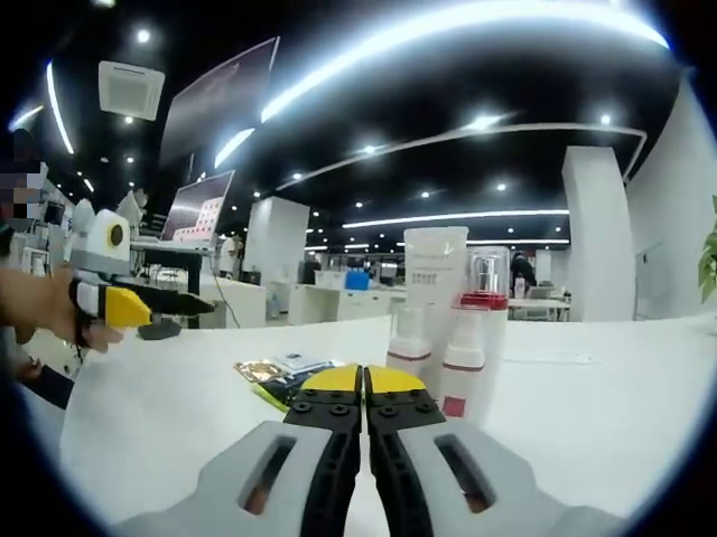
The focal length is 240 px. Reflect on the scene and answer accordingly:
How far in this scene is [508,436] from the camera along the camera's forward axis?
0.145 m

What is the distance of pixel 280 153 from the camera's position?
3316 millimetres

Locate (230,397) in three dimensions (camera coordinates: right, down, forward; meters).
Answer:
(-0.145, 0.148, 0.198)

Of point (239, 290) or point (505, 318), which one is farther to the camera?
point (239, 290)

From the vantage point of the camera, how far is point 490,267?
0.543 feet

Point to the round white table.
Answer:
(583, 414)

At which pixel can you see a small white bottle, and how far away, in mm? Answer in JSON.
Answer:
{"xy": [407, 336], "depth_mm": 165}

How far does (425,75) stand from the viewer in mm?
1664

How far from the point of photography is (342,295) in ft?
10.163

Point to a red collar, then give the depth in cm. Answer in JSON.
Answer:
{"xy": [484, 301], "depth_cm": 15.8}

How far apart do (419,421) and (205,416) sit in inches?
8.08

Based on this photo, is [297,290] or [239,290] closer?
[239,290]

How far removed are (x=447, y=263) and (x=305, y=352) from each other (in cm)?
31.4

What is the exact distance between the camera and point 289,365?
12.64 inches

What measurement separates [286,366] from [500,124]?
289.7 centimetres

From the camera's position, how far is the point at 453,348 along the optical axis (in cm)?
14.5

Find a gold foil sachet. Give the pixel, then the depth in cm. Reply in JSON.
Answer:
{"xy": [260, 369], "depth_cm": 29.0}

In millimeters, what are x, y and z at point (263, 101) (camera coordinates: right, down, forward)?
(-278, -453, 507)

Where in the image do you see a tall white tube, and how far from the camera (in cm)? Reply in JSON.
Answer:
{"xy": [435, 280], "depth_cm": 19.2}

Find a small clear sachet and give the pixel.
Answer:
[299, 361]

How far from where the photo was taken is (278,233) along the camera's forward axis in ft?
15.399

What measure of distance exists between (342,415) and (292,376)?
0.252 meters

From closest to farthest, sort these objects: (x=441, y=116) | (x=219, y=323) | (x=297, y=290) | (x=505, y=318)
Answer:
1. (x=505, y=318)
2. (x=219, y=323)
3. (x=441, y=116)
4. (x=297, y=290)
